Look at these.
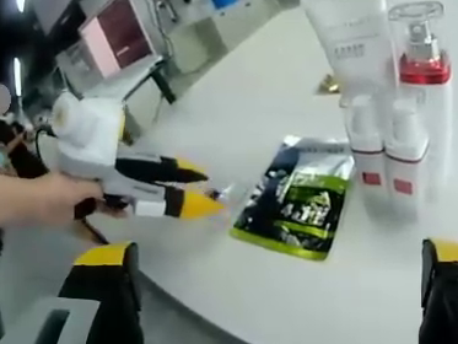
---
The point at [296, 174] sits 11.7 in from the camera.
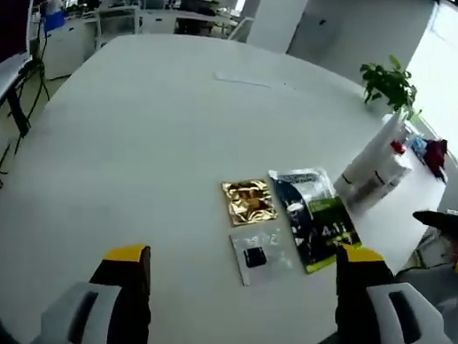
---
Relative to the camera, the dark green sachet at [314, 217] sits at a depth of 9.4 in.
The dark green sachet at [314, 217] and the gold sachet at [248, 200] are 3.8 in apart.
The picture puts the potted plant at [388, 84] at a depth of 23.1 in.
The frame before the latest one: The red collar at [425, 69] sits 4.8 in from the camera.
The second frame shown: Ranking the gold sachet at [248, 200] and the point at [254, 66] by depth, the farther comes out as the point at [254, 66].
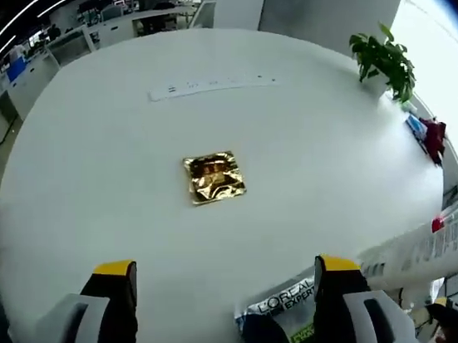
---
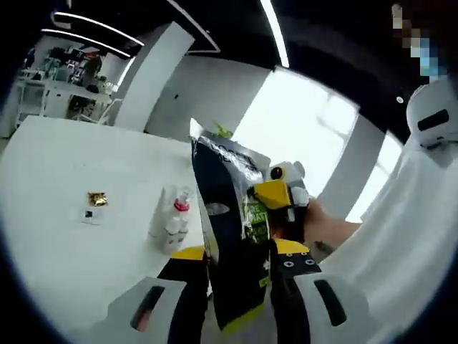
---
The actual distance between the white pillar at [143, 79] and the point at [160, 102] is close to 44.1 in.
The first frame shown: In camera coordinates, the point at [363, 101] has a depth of 5.9 in.
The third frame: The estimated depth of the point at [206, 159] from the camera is 8.6 in.
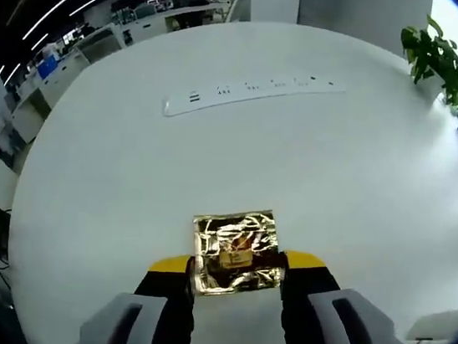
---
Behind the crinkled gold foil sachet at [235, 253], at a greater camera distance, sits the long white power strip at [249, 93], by 4.2 in.
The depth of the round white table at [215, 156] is 6.9 in.
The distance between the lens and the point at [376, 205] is 5.2 in.
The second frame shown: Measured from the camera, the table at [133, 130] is 10.8 in away.
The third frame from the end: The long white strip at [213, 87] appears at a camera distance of 12.2 in.
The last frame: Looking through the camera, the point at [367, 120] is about 7.7 in away.
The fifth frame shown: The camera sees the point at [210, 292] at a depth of 4.3 in.
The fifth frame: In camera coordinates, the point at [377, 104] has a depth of 8.7 in.
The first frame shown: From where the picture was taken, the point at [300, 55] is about 21.7 in away.
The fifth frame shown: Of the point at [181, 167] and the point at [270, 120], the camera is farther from the point at [270, 120].
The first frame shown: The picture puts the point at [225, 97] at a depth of 22.8 in.
